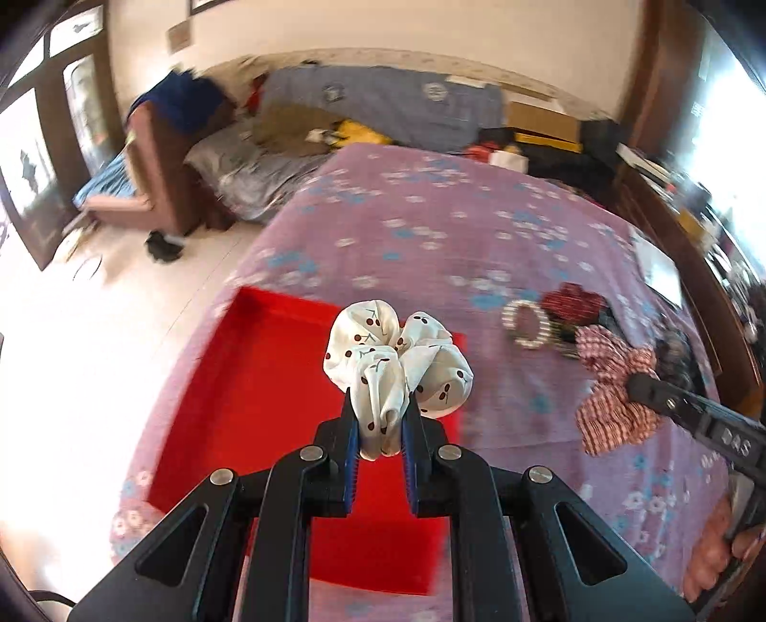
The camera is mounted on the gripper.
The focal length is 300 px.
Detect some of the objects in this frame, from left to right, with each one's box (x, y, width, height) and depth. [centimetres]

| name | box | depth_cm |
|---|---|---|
| brown armchair | [83, 100, 151, 135] | 124.9 |
| black shoe | [145, 231, 38, 32] | 136.0 |
| red rectangular mat | [148, 288, 300, 306] | 25.2 |
| pearl scrunchie | [502, 299, 50, 50] | 34.1 |
| cardboard box | [505, 101, 75, 42] | 93.7 |
| dark red scrunchie | [541, 283, 65, 42] | 29.5 |

